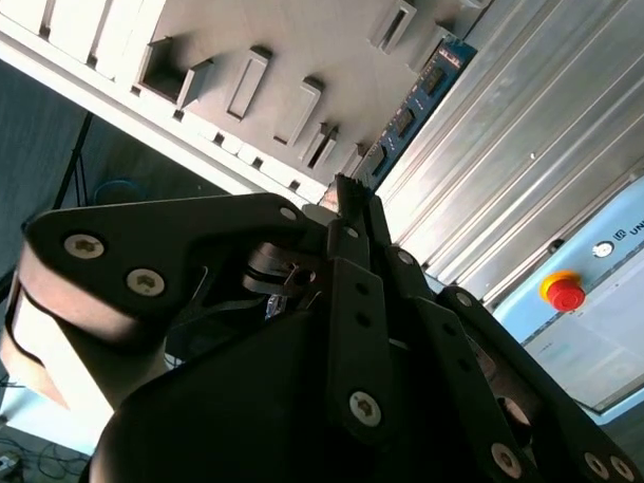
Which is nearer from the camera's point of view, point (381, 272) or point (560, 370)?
point (381, 272)

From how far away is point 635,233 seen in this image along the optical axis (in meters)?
0.35

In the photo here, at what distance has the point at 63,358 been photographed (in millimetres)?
73

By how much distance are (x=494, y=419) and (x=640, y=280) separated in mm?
406

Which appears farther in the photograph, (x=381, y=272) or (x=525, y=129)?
(x=525, y=129)

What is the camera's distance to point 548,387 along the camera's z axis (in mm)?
101

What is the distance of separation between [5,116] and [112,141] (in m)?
0.33

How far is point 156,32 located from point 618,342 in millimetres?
520

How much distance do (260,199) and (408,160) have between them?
0.27 m

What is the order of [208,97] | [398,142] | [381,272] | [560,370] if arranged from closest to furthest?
[381,272]
[398,142]
[208,97]
[560,370]

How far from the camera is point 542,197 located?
1.244ft

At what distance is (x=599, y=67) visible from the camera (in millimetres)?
320

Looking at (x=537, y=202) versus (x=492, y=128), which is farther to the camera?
(x=537, y=202)

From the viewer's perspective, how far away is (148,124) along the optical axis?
1.214 ft

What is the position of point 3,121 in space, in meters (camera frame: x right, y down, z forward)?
(-0.943, -0.357, 1.224)

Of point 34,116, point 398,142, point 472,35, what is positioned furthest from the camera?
point 34,116

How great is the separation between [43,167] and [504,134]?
4.598ft

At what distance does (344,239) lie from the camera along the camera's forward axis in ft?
0.39

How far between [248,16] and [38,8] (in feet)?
0.56

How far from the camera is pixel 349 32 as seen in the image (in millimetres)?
312

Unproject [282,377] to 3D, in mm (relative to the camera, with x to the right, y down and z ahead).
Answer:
(-7, 24, 73)

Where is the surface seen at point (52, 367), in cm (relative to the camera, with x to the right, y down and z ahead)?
(-5.0, 2.3, 7.7)

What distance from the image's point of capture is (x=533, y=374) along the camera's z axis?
104 mm
